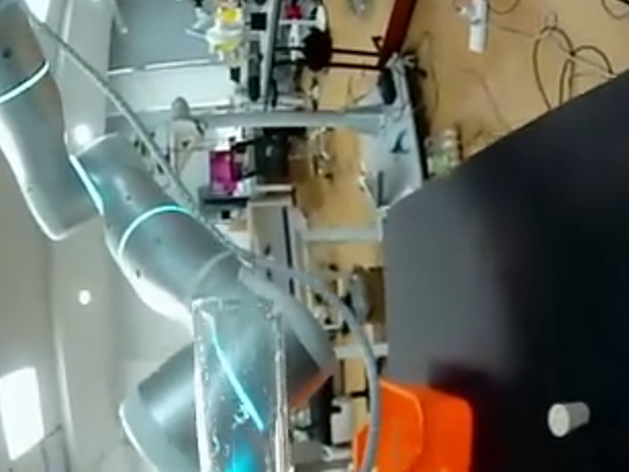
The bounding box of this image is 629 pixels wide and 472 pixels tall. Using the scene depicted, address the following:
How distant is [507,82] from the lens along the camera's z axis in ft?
4.724

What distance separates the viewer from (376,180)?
250.4 cm

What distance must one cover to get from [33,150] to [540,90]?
142.8 cm

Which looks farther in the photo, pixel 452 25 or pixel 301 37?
pixel 301 37

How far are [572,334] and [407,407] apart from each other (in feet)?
0.916

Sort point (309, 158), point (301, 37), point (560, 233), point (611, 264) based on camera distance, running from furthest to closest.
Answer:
point (309, 158)
point (301, 37)
point (560, 233)
point (611, 264)

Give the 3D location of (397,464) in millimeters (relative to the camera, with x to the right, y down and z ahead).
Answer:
(113, 280, 485)

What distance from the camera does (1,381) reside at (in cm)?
225.3

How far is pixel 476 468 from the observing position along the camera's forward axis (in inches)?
14.71

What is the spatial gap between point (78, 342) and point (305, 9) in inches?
162.12

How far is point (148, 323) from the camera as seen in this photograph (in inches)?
190.73

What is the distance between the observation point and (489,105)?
5.183 feet

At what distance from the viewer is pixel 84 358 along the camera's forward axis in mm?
3801

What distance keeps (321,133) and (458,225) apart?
391.0 centimetres

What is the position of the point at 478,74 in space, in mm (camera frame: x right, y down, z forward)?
(680, -683, 1613)

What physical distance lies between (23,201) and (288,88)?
3.549 meters

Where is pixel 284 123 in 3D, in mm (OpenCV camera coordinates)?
(-147, -629, 2365)

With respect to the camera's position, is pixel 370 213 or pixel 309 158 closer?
pixel 370 213

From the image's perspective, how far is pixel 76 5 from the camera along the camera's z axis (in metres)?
4.037

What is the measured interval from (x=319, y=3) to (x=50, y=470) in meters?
4.964

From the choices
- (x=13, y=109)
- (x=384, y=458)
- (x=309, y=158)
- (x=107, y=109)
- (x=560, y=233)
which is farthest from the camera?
(x=107, y=109)

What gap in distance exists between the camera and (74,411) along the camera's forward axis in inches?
131.11

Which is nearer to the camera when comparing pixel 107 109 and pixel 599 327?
pixel 599 327
